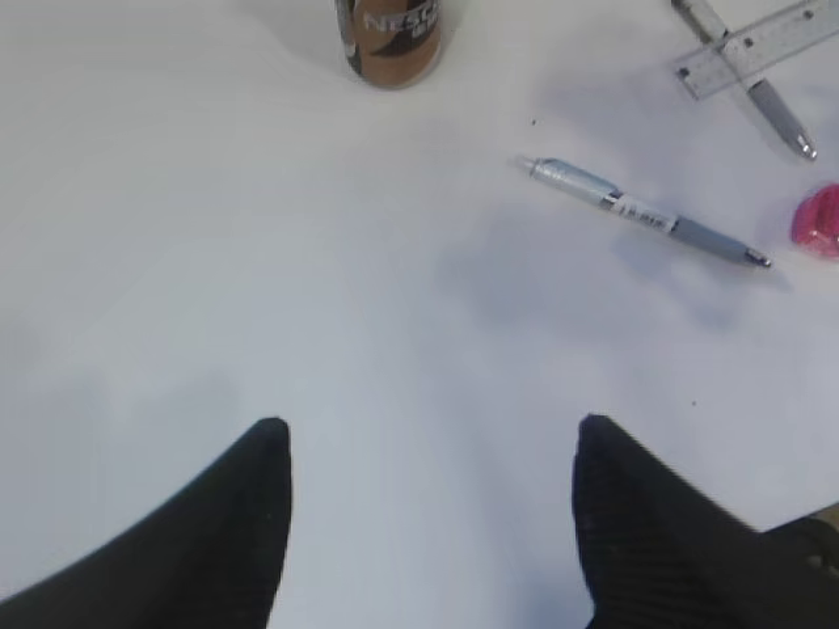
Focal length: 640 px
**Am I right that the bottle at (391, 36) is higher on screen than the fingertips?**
yes

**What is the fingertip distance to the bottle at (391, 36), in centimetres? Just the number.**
27.1

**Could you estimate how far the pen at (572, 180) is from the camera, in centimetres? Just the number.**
36.1

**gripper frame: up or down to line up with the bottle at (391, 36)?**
up

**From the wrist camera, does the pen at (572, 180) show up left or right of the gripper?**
right

